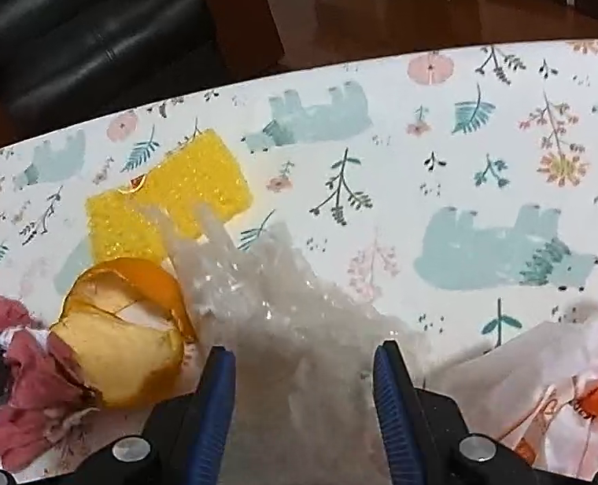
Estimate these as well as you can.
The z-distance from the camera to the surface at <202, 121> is 26.3 cm.
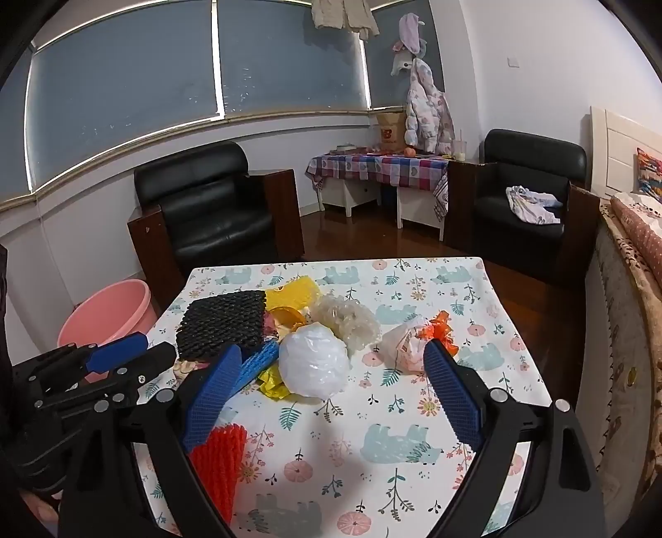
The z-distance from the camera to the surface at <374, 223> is 199.7 cm.
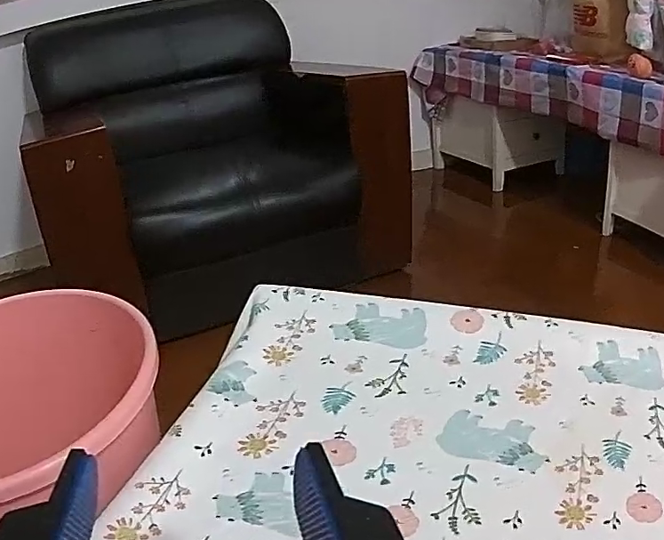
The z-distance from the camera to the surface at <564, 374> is 34.0 cm.
